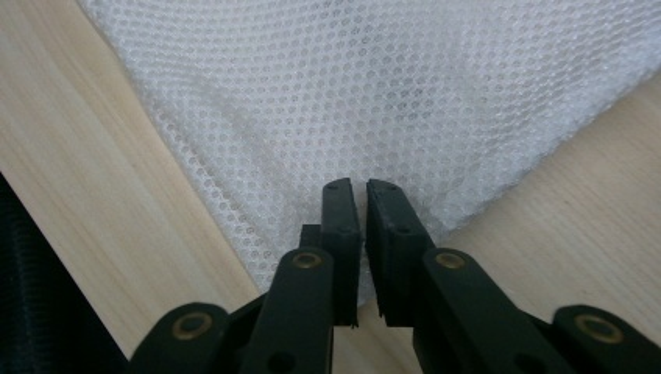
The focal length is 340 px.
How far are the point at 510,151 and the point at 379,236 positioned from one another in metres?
0.047

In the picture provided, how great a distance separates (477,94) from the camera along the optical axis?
0.322 feet

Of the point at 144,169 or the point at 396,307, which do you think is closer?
the point at 396,307

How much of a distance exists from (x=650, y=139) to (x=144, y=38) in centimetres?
18.7

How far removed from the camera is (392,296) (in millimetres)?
72

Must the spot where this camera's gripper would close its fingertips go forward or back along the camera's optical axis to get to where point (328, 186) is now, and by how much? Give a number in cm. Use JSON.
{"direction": "back", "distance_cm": 1.8}

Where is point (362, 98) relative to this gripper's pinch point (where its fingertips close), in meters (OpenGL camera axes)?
(0.002, 0.037, -0.004)

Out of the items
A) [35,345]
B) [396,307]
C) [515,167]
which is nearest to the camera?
[396,307]

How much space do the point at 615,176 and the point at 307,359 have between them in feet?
0.396

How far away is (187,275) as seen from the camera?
0.399ft

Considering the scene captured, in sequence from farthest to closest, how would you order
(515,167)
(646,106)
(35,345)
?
(35,345)
(646,106)
(515,167)

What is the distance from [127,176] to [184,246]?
0.037m

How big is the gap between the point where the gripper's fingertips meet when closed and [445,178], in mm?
30

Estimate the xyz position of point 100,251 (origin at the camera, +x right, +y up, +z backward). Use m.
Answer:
(-0.086, -0.025, -0.127)

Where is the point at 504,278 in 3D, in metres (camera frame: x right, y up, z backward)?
(0.057, -0.030, -0.111)

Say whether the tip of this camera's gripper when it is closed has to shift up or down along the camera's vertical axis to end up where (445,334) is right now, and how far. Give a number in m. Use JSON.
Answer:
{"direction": "down", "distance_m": 0.018}

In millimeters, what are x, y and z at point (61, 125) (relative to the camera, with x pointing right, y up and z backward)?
(-108, 25, -136)

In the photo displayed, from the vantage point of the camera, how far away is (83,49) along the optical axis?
139mm

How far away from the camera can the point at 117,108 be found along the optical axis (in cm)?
13.4

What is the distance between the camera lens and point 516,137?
95mm

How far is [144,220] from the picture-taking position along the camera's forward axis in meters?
0.126

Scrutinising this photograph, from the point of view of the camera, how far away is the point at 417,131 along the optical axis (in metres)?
0.100

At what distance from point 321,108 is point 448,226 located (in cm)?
5.9

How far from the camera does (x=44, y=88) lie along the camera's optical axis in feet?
0.455

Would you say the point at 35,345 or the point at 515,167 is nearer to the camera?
the point at 515,167

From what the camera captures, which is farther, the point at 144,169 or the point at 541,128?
the point at 144,169
